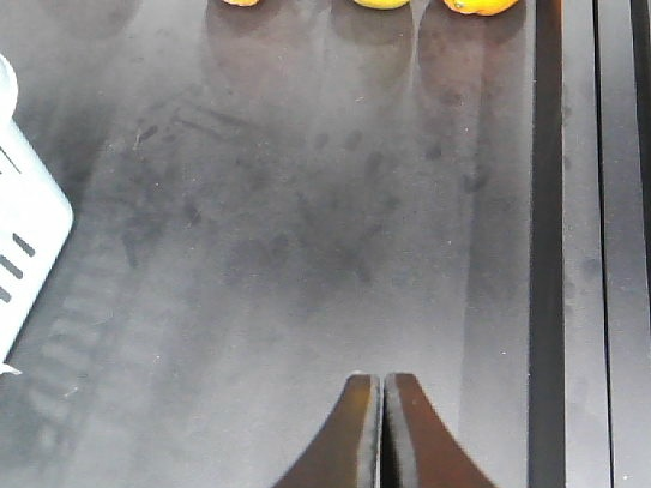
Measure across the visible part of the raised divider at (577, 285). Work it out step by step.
True span ≈ 2.2 cm
Edge pixels: (563, 286), (602, 284)
Apparent span = √((602 - 563)² + (286 - 284)²) = 39 px
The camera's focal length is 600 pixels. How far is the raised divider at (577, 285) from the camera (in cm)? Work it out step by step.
Depth = focal length · true span / apparent span = 600 · 2.2 / 39 = 33.8 cm
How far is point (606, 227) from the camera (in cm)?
36.5
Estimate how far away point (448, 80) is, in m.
0.500
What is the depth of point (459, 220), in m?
0.443
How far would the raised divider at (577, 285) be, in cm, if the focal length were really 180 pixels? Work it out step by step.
Depth = focal length · true span / apparent span = 180 · 2.2 / 39 = 10.2 cm
